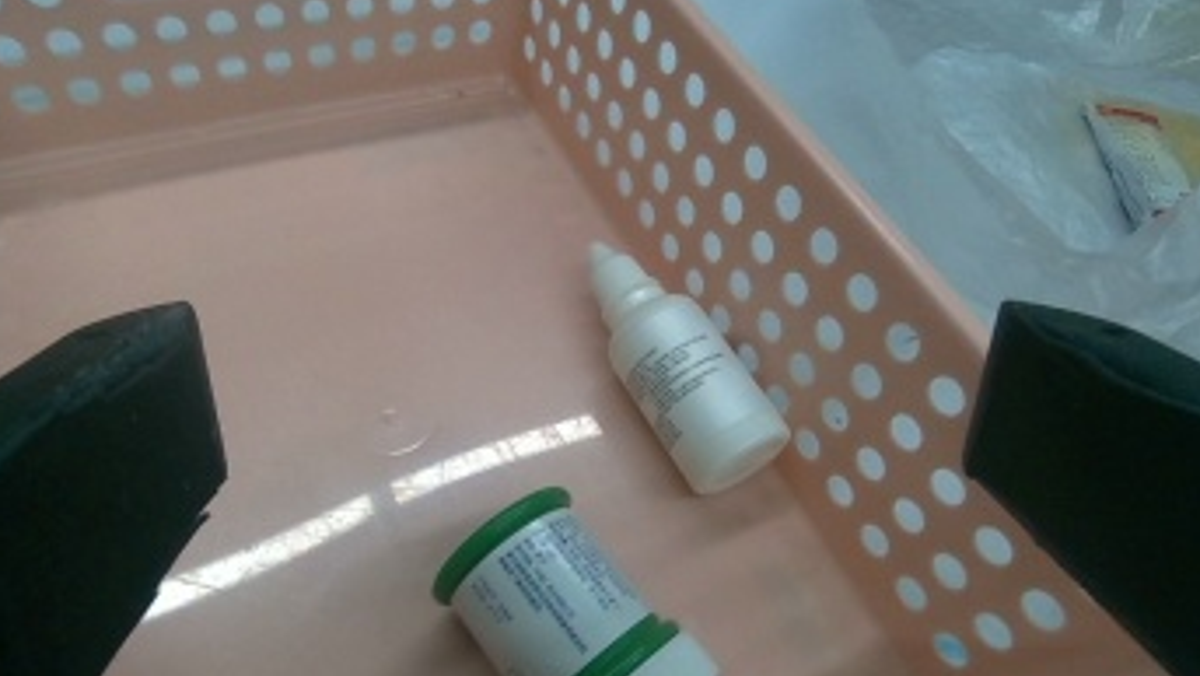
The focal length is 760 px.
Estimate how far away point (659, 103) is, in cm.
22.3
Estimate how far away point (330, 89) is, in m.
0.271
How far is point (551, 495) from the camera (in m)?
0.168
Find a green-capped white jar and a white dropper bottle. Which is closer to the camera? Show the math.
Green-capped white jar: at (572, 632), depth ≈ 15.4 cm
White dropper bottle: at (683, 390), depth ≈ 20.1 cm
Comparison: 15.4 < 20.1
Closer: green-capped white jar
